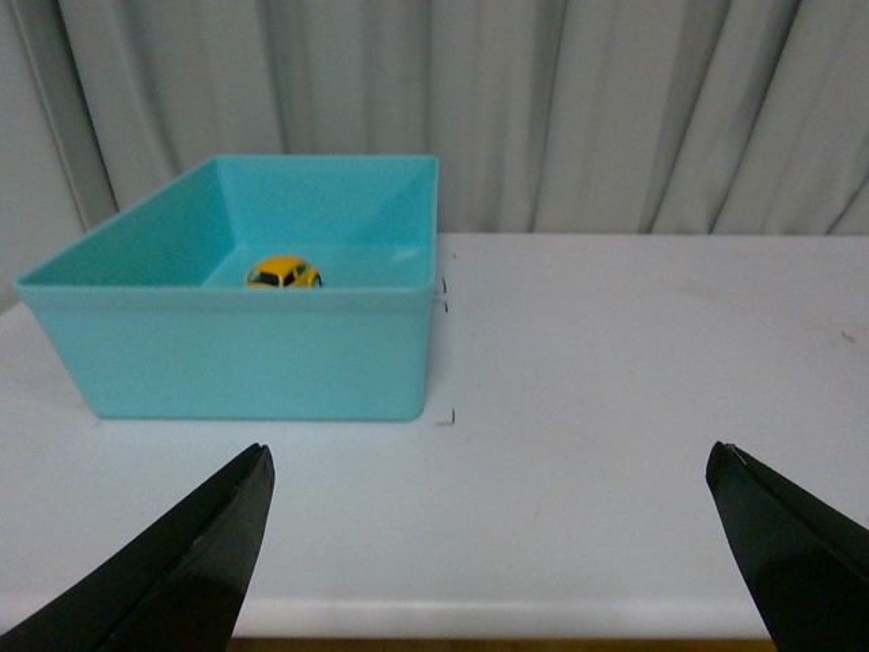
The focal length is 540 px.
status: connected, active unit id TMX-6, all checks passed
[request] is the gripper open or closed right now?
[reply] it's open, with the two fingers spread wide apart.
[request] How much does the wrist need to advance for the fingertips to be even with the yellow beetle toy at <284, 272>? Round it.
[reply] 38 centimeters or so.
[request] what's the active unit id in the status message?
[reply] the active unit id is TMX-6.
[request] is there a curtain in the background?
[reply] yes, there's a pale grey curtain behind the table.
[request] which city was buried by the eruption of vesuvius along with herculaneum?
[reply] pompeii
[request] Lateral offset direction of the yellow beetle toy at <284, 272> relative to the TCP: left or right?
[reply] Left, that's it.
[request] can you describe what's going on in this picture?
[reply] a turquoise open-topped bin sits on the left of a white table, with a small yellow toy car inside it. pale grey curtains hang behind the table, and two dark gripper fingers poke in from the bottom corners. the rest of the tabletop is mostly bare apart from a few small dark marks.
